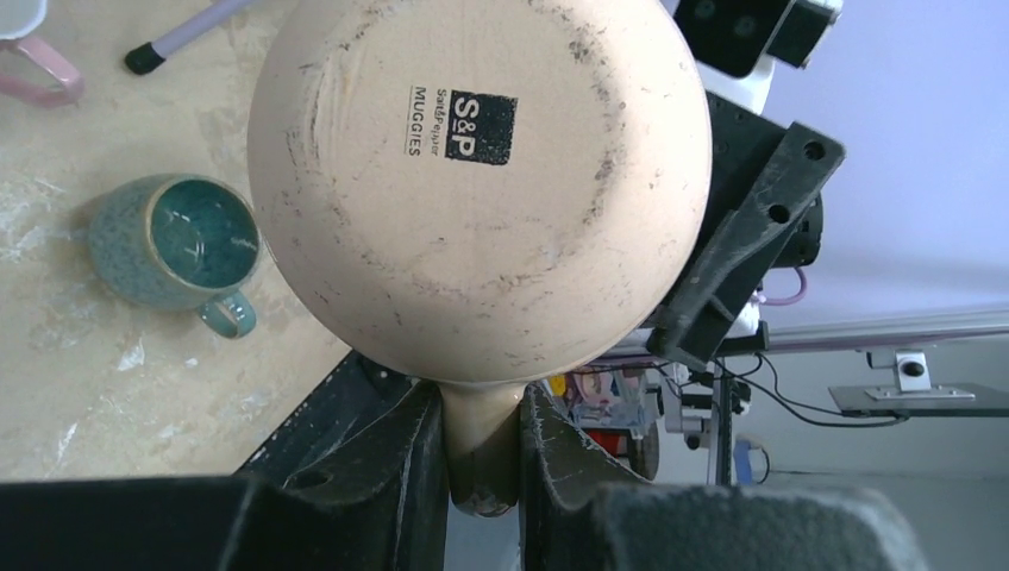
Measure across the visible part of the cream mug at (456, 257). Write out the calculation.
True size ≈ 7.3 cm
Endpoints: (275, 257), (687, 257)
Apparent size = 687 − 275 = 412 px
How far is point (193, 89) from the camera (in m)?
0.476
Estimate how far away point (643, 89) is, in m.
0.080
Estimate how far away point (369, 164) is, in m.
0.078
